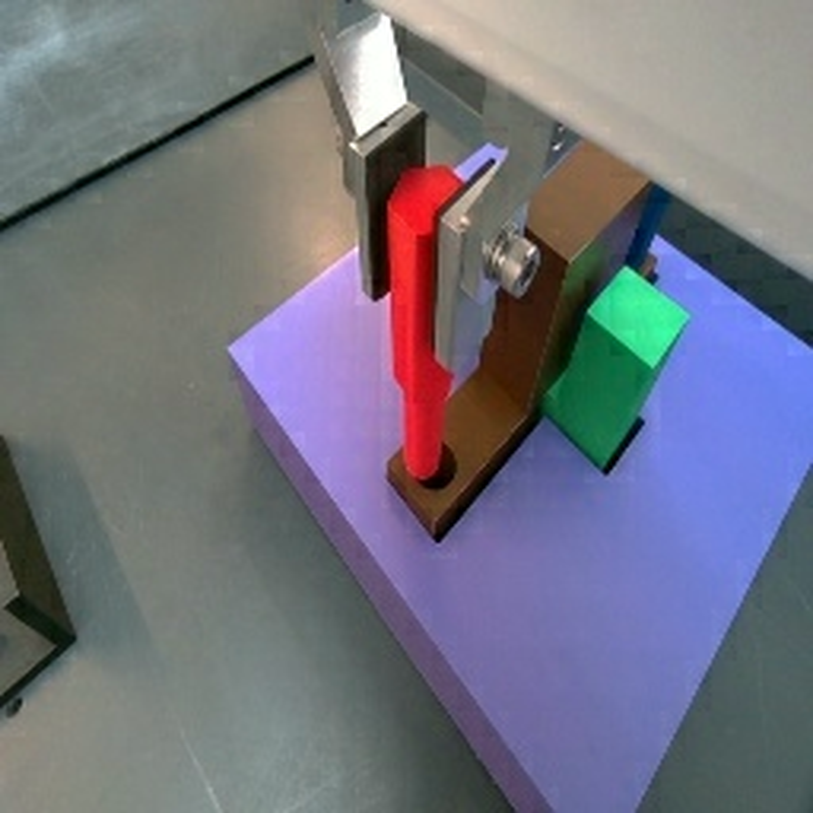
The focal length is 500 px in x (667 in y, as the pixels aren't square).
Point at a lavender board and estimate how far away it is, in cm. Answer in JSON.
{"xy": [570, 624], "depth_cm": 19.6}
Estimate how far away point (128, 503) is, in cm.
27.7
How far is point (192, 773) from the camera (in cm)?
21.9
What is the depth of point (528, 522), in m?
0.22
